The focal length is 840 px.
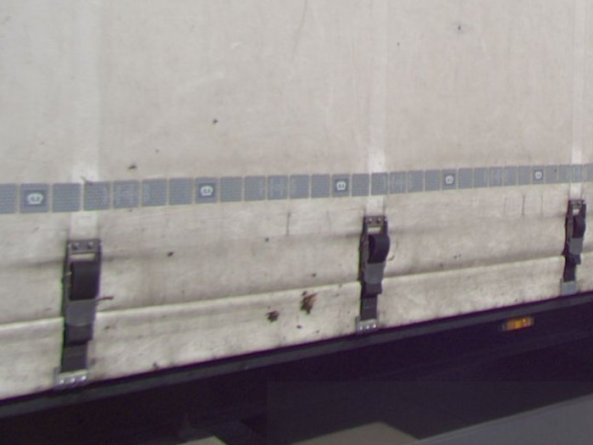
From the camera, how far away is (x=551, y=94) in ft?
7.53

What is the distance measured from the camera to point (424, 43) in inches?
76.5

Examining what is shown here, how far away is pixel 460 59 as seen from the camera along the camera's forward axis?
7.05ft

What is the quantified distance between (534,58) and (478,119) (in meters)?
0.31

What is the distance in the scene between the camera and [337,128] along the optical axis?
1.86m

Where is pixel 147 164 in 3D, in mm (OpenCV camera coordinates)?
(-275, -110, 1716)

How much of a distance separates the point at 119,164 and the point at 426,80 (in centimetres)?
72

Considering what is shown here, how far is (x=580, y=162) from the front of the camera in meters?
2.51

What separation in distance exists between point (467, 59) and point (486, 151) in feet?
0.76

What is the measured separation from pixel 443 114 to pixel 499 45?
342 millimetres

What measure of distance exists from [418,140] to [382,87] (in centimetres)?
16

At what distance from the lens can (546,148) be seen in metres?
2.29

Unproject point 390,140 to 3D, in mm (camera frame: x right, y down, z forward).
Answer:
(228, -191, 2049)

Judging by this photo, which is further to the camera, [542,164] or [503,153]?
[542,164]

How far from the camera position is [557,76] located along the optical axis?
7.53 feet

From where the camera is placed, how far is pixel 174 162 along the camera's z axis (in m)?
1.73

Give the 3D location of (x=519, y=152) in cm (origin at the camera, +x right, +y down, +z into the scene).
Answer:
(61, -18, 226)

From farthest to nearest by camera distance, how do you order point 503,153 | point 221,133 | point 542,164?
point 542,164 → point 503,153 → point 221,133

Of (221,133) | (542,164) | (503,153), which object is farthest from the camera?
(542,164)

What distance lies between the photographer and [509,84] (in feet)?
7.17

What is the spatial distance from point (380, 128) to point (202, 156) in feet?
1.37
